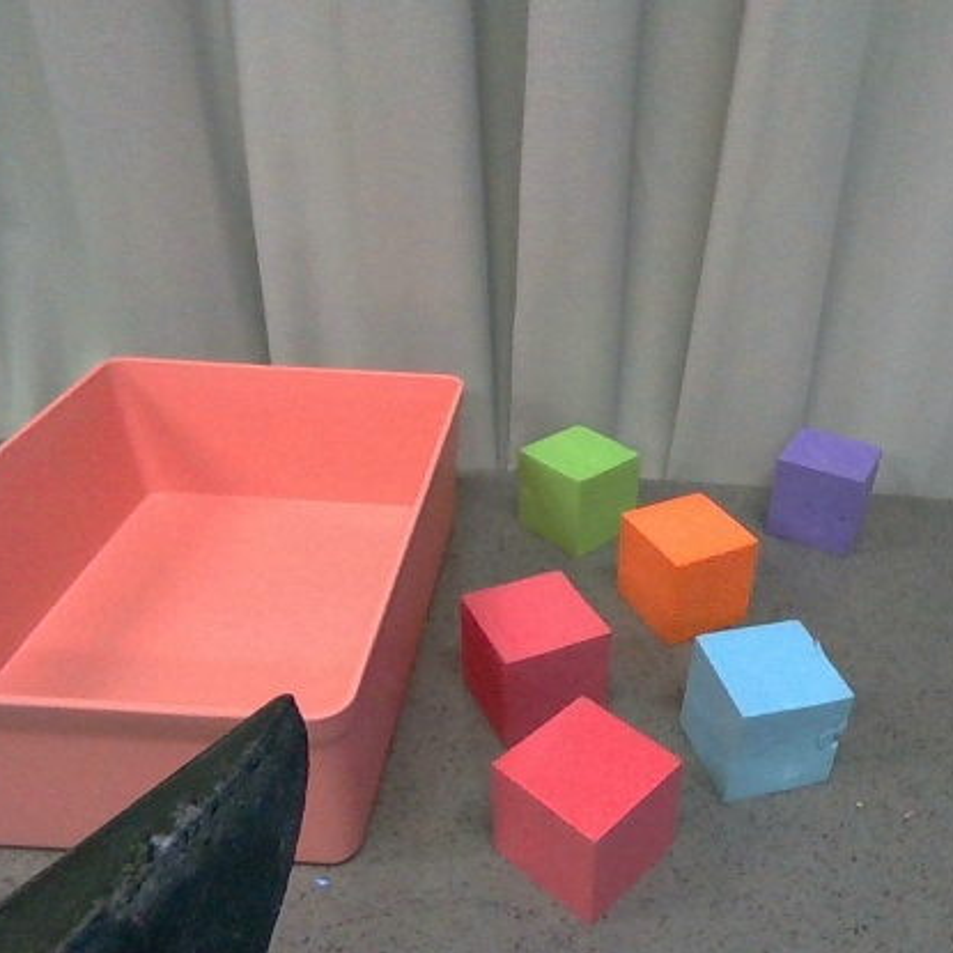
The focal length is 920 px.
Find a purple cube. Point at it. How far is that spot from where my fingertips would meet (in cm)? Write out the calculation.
Where the fingertips would meet: pixel (690, 731), depth ≈ 10.2 cm
Purple cube: pixel (825, 471), depth ≈ 62.8 cm
Ahead = object depth − fingertip depth = 62.8 − 10.2 = 52.6 cm
Right of the fingertips ≈ 14.6 cm
Down from the fingertips ≈ -8.2 cm
Distance = √(ahead² + right² + down²) = √(52.6² + 14.6² + (-8.2)²) = 55.2 cm
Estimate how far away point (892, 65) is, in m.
0.57
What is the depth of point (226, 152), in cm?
62.4
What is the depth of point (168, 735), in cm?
35.5
